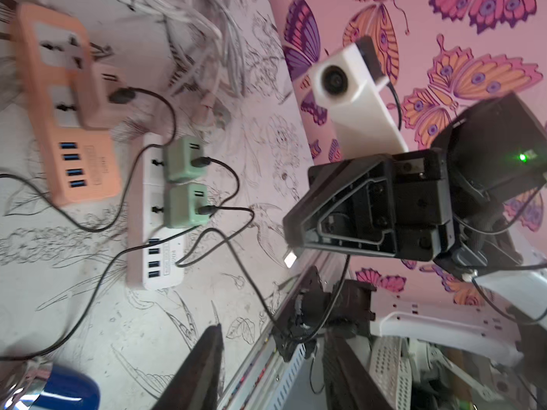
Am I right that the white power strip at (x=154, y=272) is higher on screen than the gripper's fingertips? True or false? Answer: True.
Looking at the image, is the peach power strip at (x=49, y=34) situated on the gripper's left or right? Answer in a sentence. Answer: With the gripper as reference, the peach power strip at (x=49, y=34) sits to the left.
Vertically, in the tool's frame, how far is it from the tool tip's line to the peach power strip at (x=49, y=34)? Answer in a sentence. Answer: For the arm to point straight at the peach power strip at (x=49, y=34), its up/down shift in the gripper's own frame is 103mm up.
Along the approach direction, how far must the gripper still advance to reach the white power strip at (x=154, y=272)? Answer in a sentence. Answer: The along-axis distance from the fingertips to the white power strip at (x=154, y=272) works out to 145mm.
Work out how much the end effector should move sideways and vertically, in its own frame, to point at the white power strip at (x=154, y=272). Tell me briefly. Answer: Go 125mm to the left and 101mm down.
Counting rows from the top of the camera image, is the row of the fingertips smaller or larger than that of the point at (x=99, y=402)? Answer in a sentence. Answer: The row number is smaller for the fingertips.
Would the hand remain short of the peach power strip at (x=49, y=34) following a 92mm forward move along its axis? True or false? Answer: True
